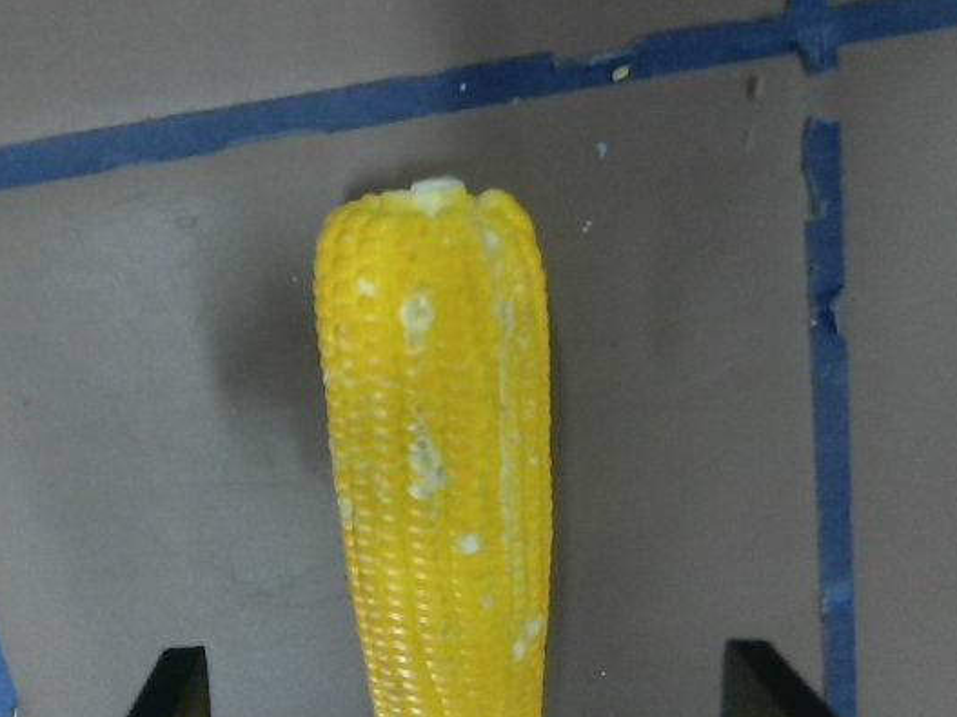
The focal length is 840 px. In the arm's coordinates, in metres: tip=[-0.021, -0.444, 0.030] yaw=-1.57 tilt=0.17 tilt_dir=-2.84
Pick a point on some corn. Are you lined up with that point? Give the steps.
Corn: pixel (431, 282)
Going straight down, the gripper lands at: (454, 643)
Error right in the picture ≈ -0.005 m
Error up in the picture ≈ 0.074 m
Picture right, in the arm's axes = (cos(yaw), sin(yaw)) = (cos(-1.57), sin(-1.57)) = (0.001, -1.000)
Picture up, in the arm's axes = (-sin(yaw), cos(yaw)) = (1.000, 0.001)
Move = error right × picture right + error up × picture up = -0.005 × (0.001, -1.000) + 0.074 × (1.000, 0.001) = (0.074, 0.005) m
Goal = tip + move = (-0.021, -0.444) + (0.074, 0.005) = (0.053, -0.439) m
Length of the move = √(0.074² + 0.005²) = 0.074 m
Lined up (within 0.02 m)? 0.074 ≥ 0.02, so no
